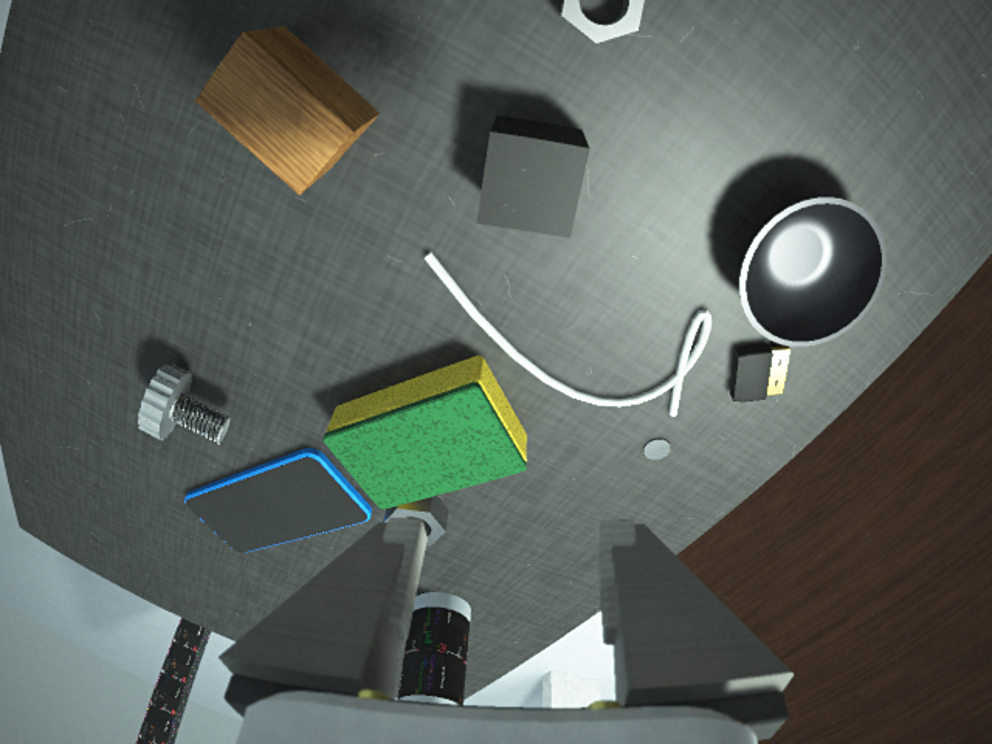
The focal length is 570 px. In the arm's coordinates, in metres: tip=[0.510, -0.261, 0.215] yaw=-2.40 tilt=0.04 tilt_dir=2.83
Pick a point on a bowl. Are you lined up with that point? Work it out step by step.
Bowl: at (811, 270)
Spot straight below the gripper: (524, 223)
Gap right in the image ≈ 0.153 m
Gap up in the image ≈ -0.024 m
Image right, in the arm's axes = (cos(yaw), sin(yaw)) = (cos(-2.40), sin(-2.40)) = (-0.737, -0.675)
Image up, in the arm's axes = (-sin(yaw), cos(yaw)) = (0.675, -0.737)
Move = gap right × image right + gap up × image up = 0.153 × (-0.737, -0.675) + (-0.024) × (0.675, -0.737) = (-0.129, -0.086) m
Goal = tip + move = (0.510, -0.261) + (-0.129, -0.086) = (0.381, -0.347) m
Distance to move = √((-0.129)² + (-0.086)²) = 0.155 m
Lined up (within 0.02 m)? 0.155 ≥ 0.02, so no
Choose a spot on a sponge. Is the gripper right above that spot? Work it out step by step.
Sponge: at (430, 434)
Spot straight below the gripper: (524, 223)
Gap right in the image ≈ -0.057 m
Gap up in the image ≈ -0.108 m
Image right, in the arm's axes = (cos(yaw), sin(yaw)) = (cos(-2.40), sin(-2.40)) = (-0.737, -0.675)
Image up, in the arm's axes = (-sin(yaw), cos(yaw)) = (0.675, -0.737)
Move = gap right × image right + gap up × image up = -0.057 × (-0.737, -0.675) + (-0.108) × (0.675, -0.737) = (-0.031, 0.118) m
Goal = tip + move = (0.510, -0.261) + (-0.031, 0.118) = (0.479, -0.143) m
Distance to move = √((-0.031)² + 0.118²) = 0.122 m
Lined up (within 0.02 m)? 0.122 ≥ 0.02, so no
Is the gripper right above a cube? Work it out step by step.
Cube: at (532, 175)
Spot straight below the gripper: (524, 223)
Gap right in the image ≈ 0.004 m
Gap up in the image ≈ 0.036 m
Image right, in the arm's axes = (cos(yaw), sin(yaw)) = (cos(-2.40), sin(-2.40)) = (-0.737, -0.675)
Image up, in the arm's axes = (-sin(yaw), cos(yaw)) = (0.675, -0.737)
Move = gap right × image right + gap up × image up = 0.004 × (-0.737, -0.675) + 0.036 × (0.675, -0.737) = (0.021, -0.029) m
Goal = tip + move = (0.510, -0.261) + (0.021, -0.029) = (0.531, -0.290) m
Distance to move = √(0.021² + (-0.029)²) = 0.036 m
Lined up (within 0.02 m)? 0.036 ≥ 0.02, so no
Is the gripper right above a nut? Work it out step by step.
Nut: at (603, 31)
Spot straight below the gripper: (524, 223)
Gap right in the image ≈ 0.036 m
Gap up in the image ≈ 0.094 m
Image right, in the arm's axes = (cos(yaw), sin(yaw)) = (cos(-2.40), sin(-2.40)) = (-0.737, -0.675)
Image up, in the arm's axes = (-sin(yaw), cos(yaw)) = (0.675, -0.737)
Move = gap right × image right + gap up × image up = 0.036 × (-0.737, -0.675) + 0.094 × (0.675, -0.737) = (0.037, -0.094) m
Goal = tip + move = (0.510, -0.261) + (0.037, -0.094) = (0.547, -0.355) m
Distance to move = √(0.037² + (-0.094)²) = 0.101 m
Lined up (within 0.02 m)? 0.101 ≥ 0.02, so no
